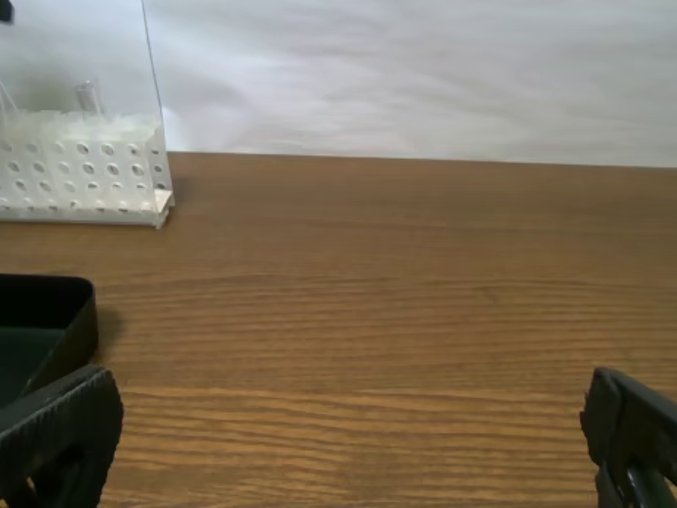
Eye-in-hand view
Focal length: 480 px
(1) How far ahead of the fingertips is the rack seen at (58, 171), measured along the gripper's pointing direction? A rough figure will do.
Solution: About 34 cm.
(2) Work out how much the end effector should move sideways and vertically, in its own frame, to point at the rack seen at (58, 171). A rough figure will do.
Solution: 27 cm to the left; 7 cm down.
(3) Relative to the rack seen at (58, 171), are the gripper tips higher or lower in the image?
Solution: Lower.
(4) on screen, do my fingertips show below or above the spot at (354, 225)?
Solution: Below.
